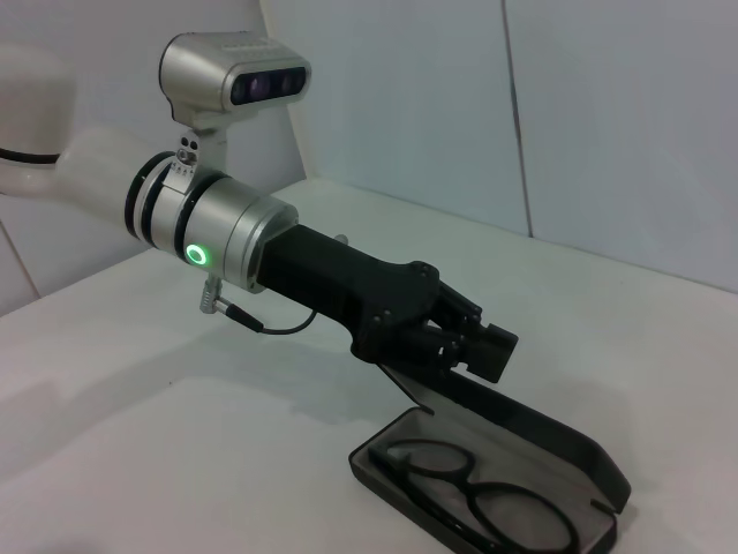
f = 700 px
What depth does the camera see the point at 712,54 at? I need it in millimeters.
481 mm.
How far off is the point at 385,247 from the case at 507,468? I need it in millimeters.
339 mm.
I want to know how far the case at 507,468 is from the camera. I need it in millimeters.
430 mm.
How much more depth does the point at 2,301 have than the point at 404,440? I need it in millimeters.
330 mm.
How far off is the point at 411,83 from whoever took this picture? I need it in millimeters.
726 mm.
Estimate the distance that separates the point at 445,129 and the point at 404,440. I need it in millimeters.
365 mm.
